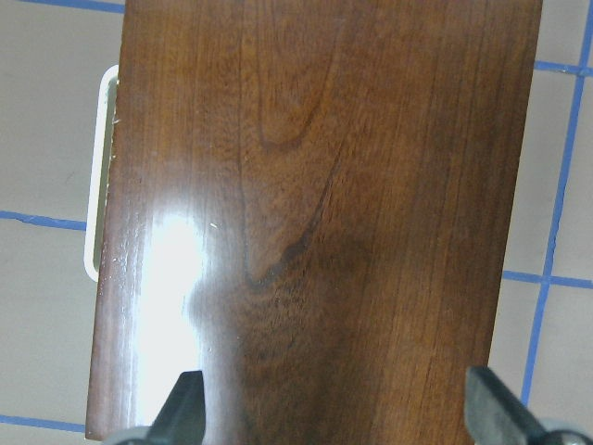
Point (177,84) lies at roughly 10.5 inches from the camera.
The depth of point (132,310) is 10.9 inches.
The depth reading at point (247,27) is 10.5 inches.
